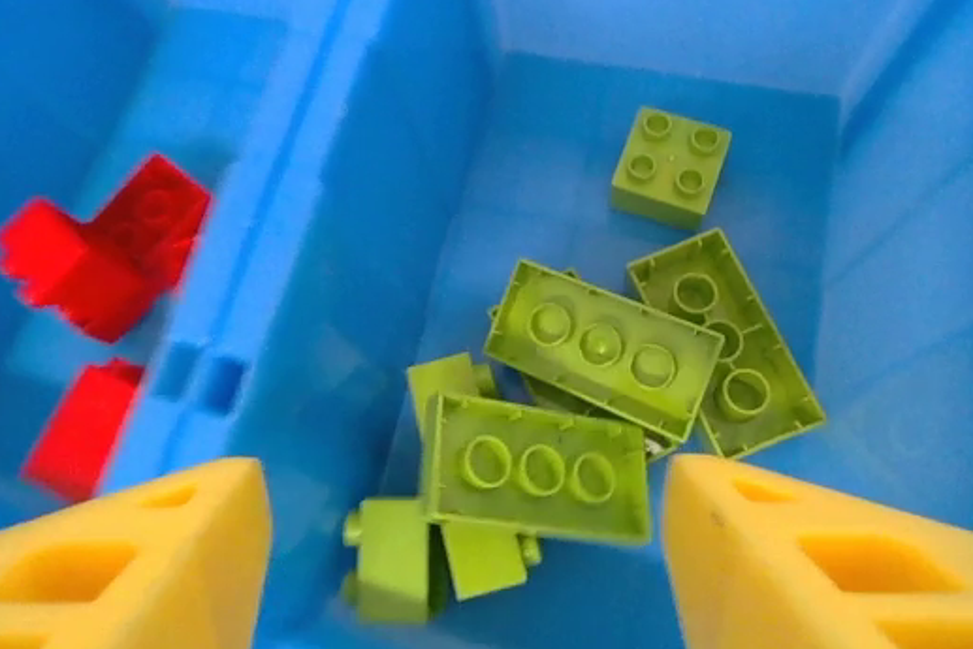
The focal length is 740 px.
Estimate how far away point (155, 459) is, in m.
0.143
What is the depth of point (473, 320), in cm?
25.5
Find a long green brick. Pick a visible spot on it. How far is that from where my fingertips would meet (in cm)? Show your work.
Where the fingertips would meet: at (464, 495), depth ≈ 9.3 cm
Long green brick: at (518, 467), depth ≈ 19.5 cm
Ahead = object depth - fingertip depth = 19.5 - 9.3 = 10.2 cm
Right of the fingertips ≈ 1.6 cm
Down from the fingertips ≈ 3.1 cm
Straight-line distance = sqrt(ahead^2 + right^2 + down^2) = sqrt(10.2^2 + 1.6^2 + 3.1^2) = 10.8 cm
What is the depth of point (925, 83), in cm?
18.9
